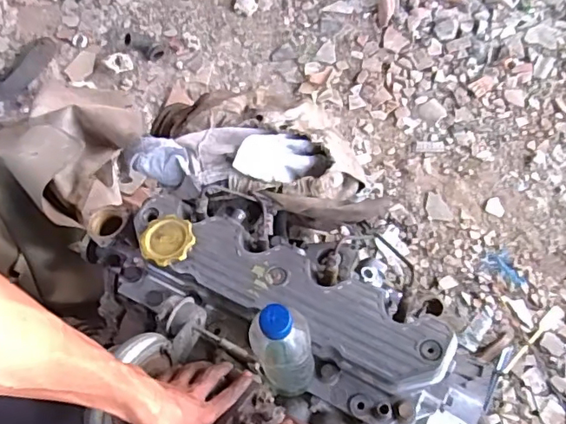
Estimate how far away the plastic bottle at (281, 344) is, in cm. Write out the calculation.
Endpoints: (271, 303), (295, 396)
Real size: about 10.8 cm
Size in pixels = sqrt((295 - 271)^2 + (396 - 303)^2) = 96 px
Focal length: about 530 px
Depth = focal length * real size / size in pixels = 530 * 10.8 / 96 = 59.6 cm
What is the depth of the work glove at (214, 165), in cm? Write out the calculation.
Endpoints: (129, 174), (327, 152)
Real size: about 32.3 cm
Size in pixels = sqrt((327 - 129)^2 + (174 - 152)^2) = 199 px
Depth = focal length * real size / size in pixels = 530 * 32.3 / 199 = 86.0 cm
